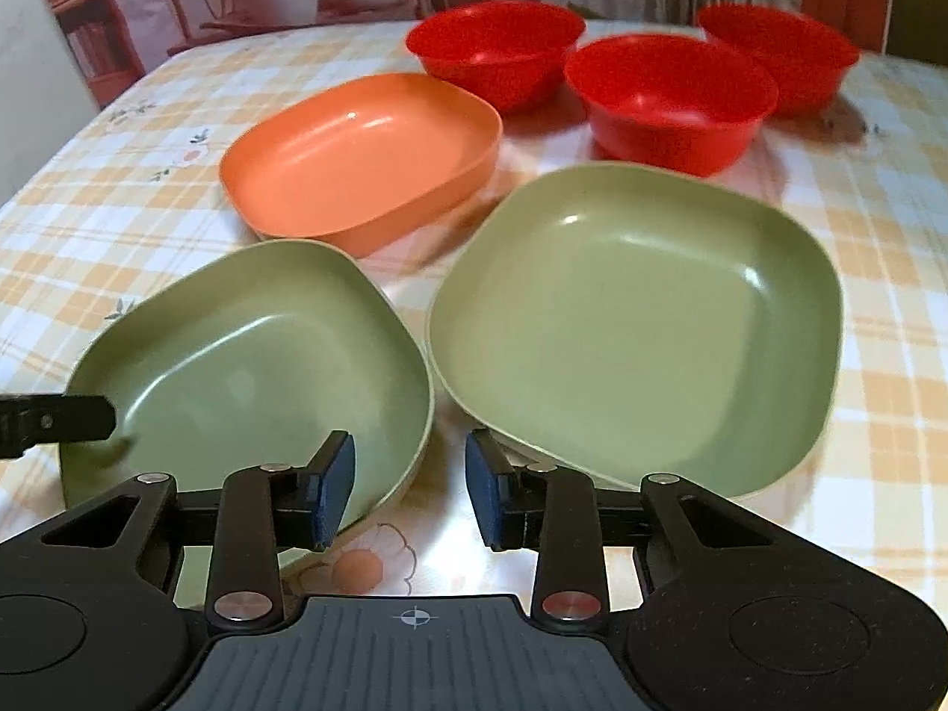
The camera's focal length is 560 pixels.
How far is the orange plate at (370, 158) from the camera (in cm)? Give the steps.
Real span ≈ 15.1 cm
Opposite edges: (248, 223), (481, 99)
Span in pixels = √((481 − 248)² + (223 − 99)²) = 264 px
Depth = focal length × real span / span in pixels = 560 × 15.1 / 264 = 32.0 cm
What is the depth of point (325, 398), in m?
0.20
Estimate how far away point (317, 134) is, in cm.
35.7
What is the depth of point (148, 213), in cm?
36.4
